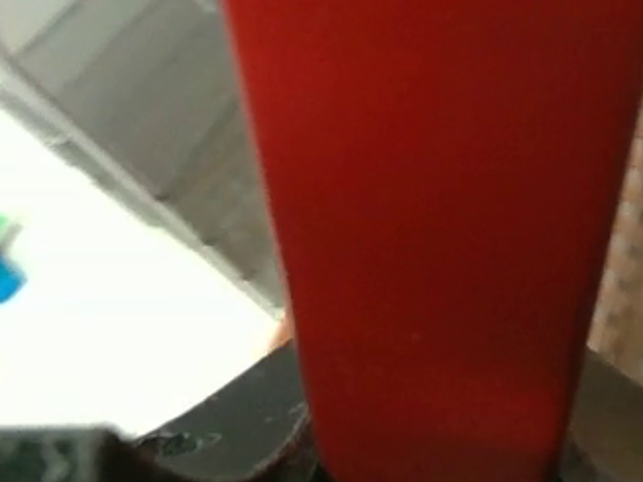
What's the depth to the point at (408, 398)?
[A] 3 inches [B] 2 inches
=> [A]
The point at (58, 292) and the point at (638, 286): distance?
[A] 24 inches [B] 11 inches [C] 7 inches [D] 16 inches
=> [D]
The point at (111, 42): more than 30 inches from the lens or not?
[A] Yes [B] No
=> [B]
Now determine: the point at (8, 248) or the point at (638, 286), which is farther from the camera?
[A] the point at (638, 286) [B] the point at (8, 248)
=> [B]
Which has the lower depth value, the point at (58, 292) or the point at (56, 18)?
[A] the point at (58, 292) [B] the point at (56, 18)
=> [B]
